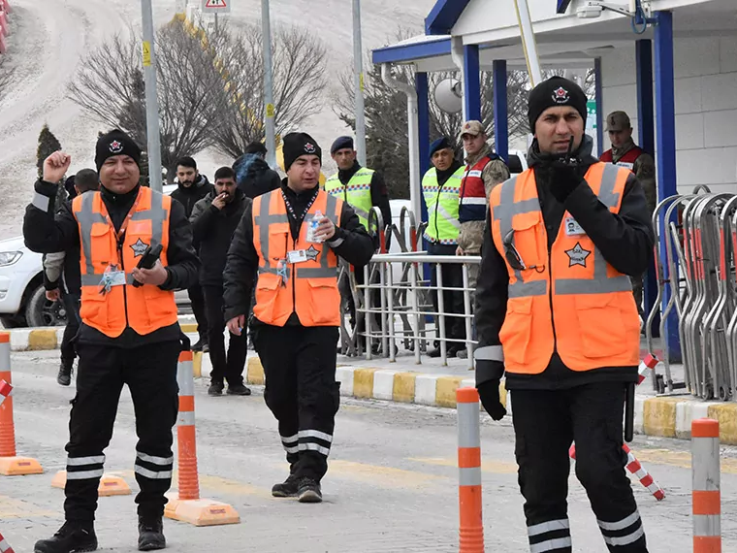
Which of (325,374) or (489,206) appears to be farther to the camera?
(325,374)

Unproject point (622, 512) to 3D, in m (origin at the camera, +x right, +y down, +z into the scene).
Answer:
(0.82, 0.76, 5.55)

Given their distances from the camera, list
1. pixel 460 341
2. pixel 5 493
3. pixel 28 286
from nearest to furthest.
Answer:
pixel 5 493, pixel 460 341, pixel 28 286

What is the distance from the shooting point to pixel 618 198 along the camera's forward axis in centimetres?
570

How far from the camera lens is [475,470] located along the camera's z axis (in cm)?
607

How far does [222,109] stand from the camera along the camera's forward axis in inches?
2071

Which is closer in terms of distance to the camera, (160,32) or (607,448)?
(607,448)

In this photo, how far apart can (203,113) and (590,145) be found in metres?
45.8

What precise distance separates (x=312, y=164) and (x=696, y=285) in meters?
3.54

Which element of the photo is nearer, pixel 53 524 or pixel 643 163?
pixel 53 524

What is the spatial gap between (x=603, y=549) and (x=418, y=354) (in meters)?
7.51

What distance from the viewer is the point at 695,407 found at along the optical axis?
37.1 ft

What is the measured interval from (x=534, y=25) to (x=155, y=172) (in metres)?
6.89

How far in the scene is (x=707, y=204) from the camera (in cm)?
1134

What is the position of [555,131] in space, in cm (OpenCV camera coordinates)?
(61, -47, 562)

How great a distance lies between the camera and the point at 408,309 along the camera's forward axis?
50.1ft

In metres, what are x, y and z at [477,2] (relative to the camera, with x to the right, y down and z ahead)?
(1.07, -2.68, 16.81)

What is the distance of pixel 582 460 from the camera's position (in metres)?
5.56

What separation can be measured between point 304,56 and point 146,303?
5389cm

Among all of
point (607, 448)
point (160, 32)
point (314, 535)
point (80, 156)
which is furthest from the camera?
point (80, 156)

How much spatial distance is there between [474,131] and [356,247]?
15.6 feet

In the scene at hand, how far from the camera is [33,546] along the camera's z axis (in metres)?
7.94

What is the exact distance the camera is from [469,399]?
5963 millimetres
